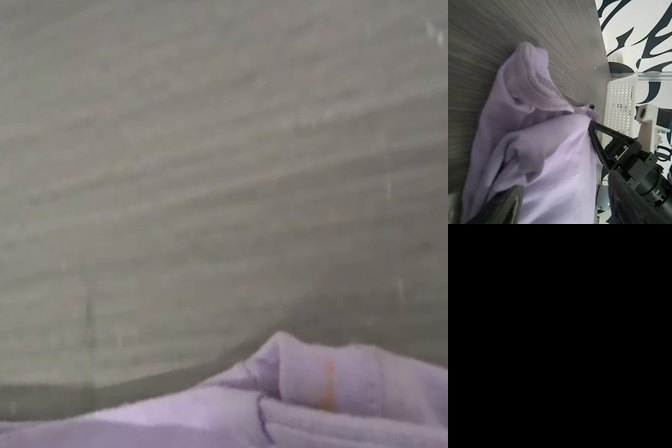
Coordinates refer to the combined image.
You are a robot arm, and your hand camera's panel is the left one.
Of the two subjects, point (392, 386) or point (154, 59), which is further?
point (154, 59)

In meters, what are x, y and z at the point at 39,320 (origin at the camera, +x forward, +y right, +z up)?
(0.134, -0.055, -0.028)

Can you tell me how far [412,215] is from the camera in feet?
0.35

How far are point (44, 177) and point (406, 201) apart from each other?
0.11 meters

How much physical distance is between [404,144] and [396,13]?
1.29 inches

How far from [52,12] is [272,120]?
9.1 centimetres

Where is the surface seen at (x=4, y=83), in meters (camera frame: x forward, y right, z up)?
(0.165, -0.076, 0.044)

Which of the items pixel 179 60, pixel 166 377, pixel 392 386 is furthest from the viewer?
pixel 179 60

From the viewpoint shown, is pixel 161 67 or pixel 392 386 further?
pixel 161 67

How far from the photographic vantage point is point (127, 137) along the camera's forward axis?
14.1 centimetres

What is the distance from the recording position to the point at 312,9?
5.16 inches

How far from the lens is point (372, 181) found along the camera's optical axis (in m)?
0.11

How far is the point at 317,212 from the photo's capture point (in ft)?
0.38

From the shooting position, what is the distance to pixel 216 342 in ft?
0.38

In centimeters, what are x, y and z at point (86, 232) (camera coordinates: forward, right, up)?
(13.7, -4.1, -0.3)

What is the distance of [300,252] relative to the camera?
0.373 ft

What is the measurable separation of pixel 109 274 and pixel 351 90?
0.08 m

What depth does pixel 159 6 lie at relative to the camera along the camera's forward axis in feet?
0.49

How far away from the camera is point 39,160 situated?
0.15 meters

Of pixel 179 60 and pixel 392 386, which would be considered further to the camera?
pixel 179 60

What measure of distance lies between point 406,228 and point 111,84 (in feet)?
0.32

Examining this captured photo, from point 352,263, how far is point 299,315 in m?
0.02

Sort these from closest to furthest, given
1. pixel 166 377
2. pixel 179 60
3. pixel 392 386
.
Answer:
1. pixel 392 386
2. pixel 166 377
3. pixel 179 60
